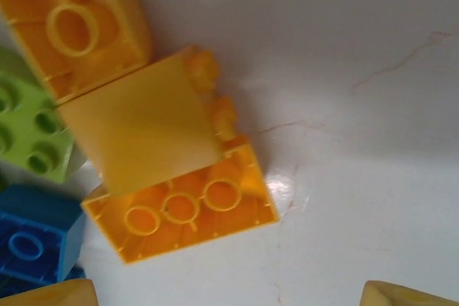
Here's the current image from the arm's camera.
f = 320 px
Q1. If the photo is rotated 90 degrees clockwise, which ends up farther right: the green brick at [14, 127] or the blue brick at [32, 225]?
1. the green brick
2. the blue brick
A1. 1

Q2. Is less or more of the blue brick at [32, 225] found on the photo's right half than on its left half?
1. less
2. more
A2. 1

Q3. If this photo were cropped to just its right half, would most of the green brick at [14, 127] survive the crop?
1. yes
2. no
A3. 2

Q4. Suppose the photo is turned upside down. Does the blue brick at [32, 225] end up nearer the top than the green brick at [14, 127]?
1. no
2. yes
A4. 2

